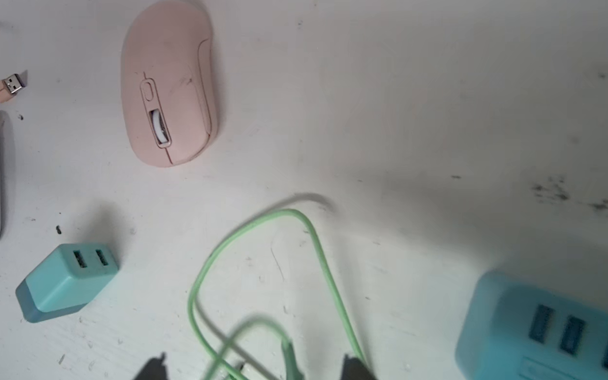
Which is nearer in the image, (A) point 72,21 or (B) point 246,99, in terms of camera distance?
(B) point 246,99

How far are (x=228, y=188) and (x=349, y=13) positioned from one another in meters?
0.122

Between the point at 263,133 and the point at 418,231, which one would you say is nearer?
the point at 418,231

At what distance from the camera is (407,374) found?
0.173 metres

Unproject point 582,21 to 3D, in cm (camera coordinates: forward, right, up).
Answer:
(17.5, 12.8, 7.4)

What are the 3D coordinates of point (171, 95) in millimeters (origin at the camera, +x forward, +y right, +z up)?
(184, -79, 52)

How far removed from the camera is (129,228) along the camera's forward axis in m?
0.216

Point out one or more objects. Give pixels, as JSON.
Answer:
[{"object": "cable", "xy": [289, 211]}]

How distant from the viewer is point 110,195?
22.2 centimetres

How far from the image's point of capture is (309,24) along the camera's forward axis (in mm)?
203

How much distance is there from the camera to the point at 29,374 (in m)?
0.221

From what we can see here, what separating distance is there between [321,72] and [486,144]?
0.093m

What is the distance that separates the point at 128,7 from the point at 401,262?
0.257m

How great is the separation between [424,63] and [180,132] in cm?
14.1

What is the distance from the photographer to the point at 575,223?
0.547 feet

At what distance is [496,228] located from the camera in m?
0.173

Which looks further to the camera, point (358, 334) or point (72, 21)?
point (72, 21)

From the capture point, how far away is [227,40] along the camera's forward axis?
214mm
